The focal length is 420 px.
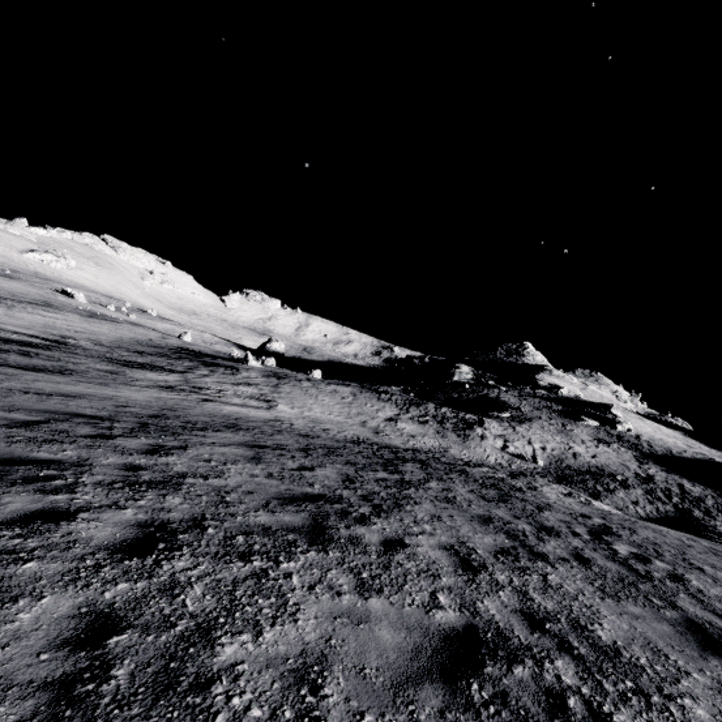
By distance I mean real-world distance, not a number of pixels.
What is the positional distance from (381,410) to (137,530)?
80.3ft

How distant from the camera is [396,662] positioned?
3146mm

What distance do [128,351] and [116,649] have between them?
27517 mm

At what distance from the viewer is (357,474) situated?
10391mm

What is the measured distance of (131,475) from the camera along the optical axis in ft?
20.1

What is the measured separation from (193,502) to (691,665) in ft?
20.0

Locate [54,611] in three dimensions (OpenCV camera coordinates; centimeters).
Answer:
(-206, 169, 284)

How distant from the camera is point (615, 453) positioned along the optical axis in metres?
33.0

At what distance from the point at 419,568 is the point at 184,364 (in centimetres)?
2559

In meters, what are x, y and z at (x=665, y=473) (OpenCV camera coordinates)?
(21.46, 7.98, 28.64)

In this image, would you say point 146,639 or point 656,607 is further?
point 656,607

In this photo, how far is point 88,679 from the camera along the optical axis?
2.35 metres

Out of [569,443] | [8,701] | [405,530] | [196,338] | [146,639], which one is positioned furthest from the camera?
[196,338]

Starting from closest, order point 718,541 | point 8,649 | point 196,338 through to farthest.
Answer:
point 8,649
point 718,541
point 196,338

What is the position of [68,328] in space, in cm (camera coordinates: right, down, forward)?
(-2092, -225, 3068)

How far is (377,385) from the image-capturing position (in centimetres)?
5032

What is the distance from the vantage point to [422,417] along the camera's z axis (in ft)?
97.4

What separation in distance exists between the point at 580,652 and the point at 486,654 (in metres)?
1.21

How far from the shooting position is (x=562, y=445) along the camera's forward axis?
30231 millimetres

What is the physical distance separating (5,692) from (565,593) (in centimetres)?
593

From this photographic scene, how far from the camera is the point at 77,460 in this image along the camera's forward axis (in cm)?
625

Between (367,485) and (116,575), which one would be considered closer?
(116,575)
